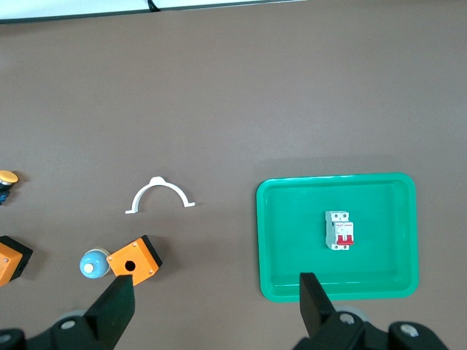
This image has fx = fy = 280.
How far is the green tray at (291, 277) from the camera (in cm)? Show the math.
True size ≈ 33.6 cm
Edges: (258, 241), (418, 234)
Apparent size = √((418 − 258)² + (241 − 234)²) = 160 px
Depth = focal length × true size ÷ apparent size = 280 × 33.6 ÷ 160 = 58.8 cm
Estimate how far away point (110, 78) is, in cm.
62.4
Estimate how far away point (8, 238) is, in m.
0.633
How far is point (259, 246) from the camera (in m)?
0.600
